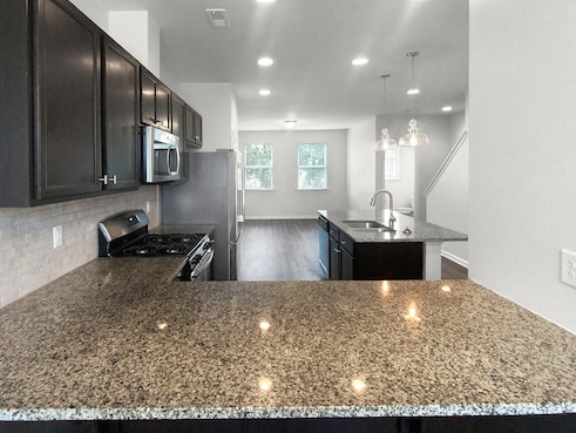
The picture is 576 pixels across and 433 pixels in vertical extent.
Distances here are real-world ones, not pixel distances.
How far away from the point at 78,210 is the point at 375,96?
212 inches

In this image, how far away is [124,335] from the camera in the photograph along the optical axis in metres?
1.27

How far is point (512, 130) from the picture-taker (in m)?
1.64

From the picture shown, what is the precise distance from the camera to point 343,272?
4.00m

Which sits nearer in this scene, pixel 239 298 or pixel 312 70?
pixel 239 298

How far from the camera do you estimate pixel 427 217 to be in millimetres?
7231

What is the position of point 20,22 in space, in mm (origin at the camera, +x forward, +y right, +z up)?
(1287, -869, 628)

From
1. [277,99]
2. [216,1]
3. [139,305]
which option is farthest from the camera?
[277,99]

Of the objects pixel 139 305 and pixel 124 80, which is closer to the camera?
pixel 139 305

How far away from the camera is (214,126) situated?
5.36 m

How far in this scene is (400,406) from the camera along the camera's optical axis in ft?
2.94

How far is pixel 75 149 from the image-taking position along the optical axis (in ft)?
5.31

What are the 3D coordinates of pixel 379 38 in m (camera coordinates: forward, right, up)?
(3.69, 0.80, 1.58)

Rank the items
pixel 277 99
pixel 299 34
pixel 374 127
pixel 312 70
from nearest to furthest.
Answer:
1. pixel 299 34
2. pixel 312 70
3. pixel 277 99
4. pixel 374 127

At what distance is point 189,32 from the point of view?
334 centimetres

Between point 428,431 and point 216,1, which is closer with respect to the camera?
point 428,431

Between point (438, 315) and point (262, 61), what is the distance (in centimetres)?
358

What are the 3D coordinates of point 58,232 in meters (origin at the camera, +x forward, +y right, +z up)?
(2.07, -1.20, -0.09)

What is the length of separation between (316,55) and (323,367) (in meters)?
3.73

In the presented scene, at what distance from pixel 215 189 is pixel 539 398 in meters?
3.67

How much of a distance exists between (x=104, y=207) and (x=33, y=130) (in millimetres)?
1512

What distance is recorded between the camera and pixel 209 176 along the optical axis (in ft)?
14.1

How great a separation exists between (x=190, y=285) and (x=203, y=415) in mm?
1053
